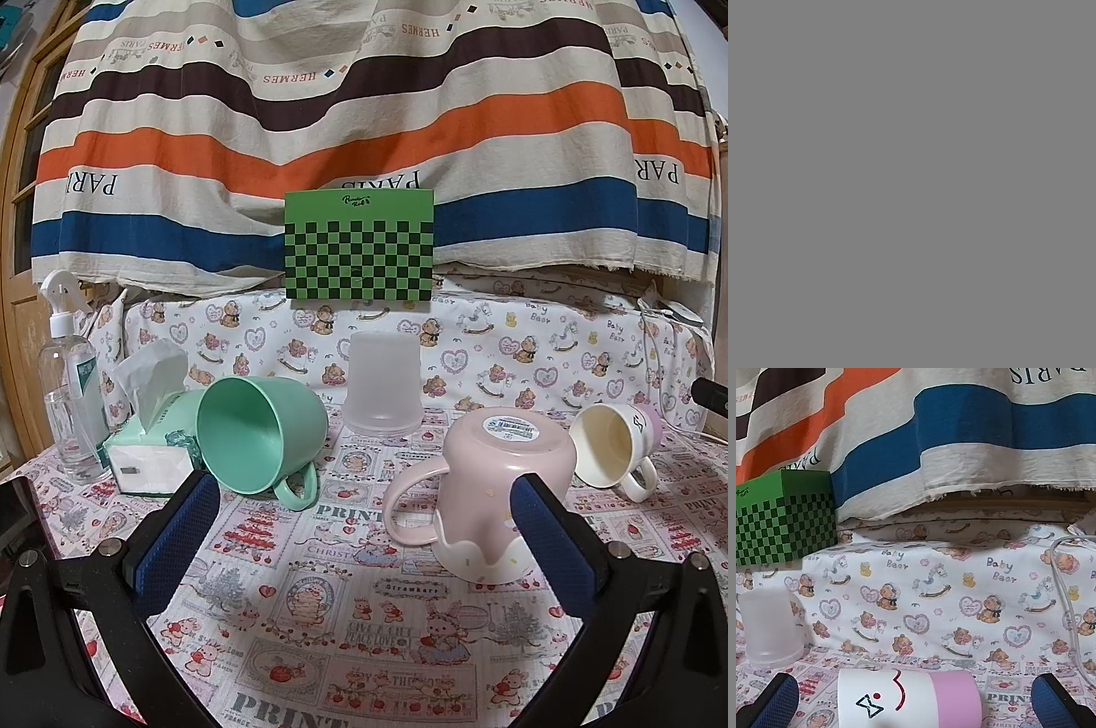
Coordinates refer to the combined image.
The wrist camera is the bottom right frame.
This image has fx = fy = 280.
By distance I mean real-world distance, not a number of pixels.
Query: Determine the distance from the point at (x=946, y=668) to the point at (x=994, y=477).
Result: 23.6 centimeters.
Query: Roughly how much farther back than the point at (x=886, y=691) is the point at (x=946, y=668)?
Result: 15.4 centimeters.
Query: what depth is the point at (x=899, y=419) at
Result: 33.7 centimeters.
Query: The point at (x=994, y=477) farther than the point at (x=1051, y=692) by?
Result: 18.7 centimeters.
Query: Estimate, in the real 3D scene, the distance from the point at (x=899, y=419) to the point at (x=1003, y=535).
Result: 22.5 centimeters.
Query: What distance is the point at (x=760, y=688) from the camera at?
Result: 28.4 centimeters.
